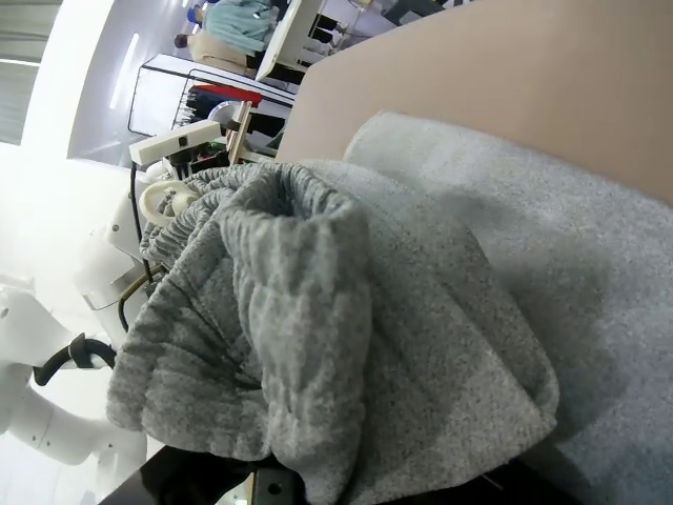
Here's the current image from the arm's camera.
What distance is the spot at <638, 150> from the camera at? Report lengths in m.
Approximately 0.093 metres.
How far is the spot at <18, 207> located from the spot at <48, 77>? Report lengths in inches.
Roughly 56.3 inches in a straight line.
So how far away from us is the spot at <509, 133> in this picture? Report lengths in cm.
The camera is 15.6 centimetres from the spot at <509, 133>.
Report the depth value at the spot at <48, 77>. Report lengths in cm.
Its depth is about 271.1 centimetres.
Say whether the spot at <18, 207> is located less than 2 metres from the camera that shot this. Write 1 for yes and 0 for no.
0
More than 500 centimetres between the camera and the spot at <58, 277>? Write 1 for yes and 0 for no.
0
